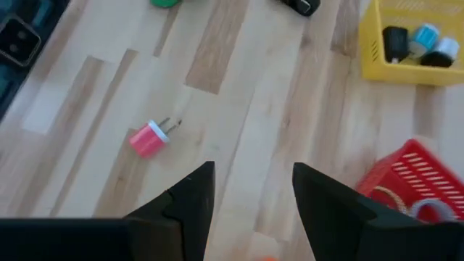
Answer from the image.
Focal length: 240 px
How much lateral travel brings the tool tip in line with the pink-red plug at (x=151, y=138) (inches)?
Left 3.8 inches.
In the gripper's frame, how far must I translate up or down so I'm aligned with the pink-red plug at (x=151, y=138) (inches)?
Down 1.6 inches.
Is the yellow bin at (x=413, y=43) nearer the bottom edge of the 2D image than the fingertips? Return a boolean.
False.
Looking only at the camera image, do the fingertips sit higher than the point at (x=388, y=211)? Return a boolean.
True.
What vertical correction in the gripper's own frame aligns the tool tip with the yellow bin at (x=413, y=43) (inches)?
Up 2.2 inches.
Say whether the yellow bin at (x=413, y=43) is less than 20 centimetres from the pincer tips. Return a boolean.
False
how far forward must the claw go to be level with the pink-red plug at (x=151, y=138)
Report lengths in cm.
About 14.1 centimetres.
